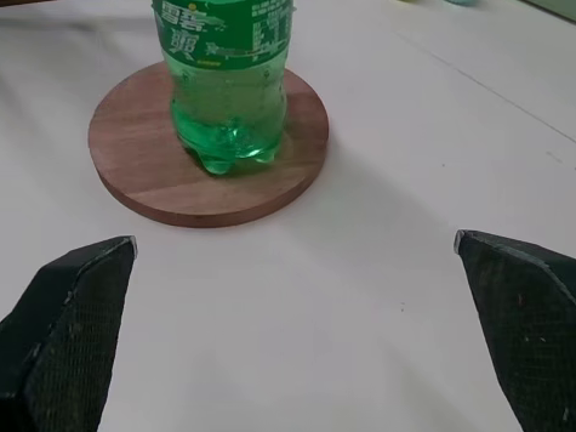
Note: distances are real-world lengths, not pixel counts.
The point at 399,388 and the point at 239,301 sit about 76 mm from each other.
The point at 500,18 and the point at 73,158 sit about 343 mm from each other.
The point at 221,418 and the point at 79,165 sit about 163 mm from each other.
